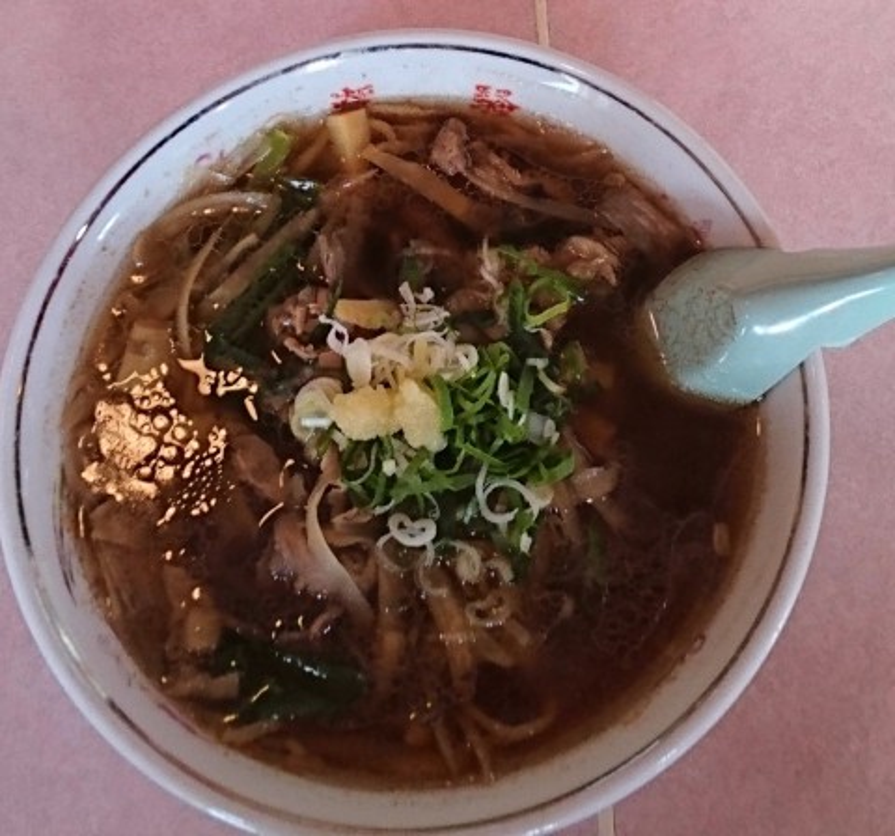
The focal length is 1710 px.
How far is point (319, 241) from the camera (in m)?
0.424
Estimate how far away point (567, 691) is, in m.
0.399
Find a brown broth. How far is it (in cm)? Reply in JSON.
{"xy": [605, 586], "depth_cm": 40.5}
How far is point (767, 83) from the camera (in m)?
0.455
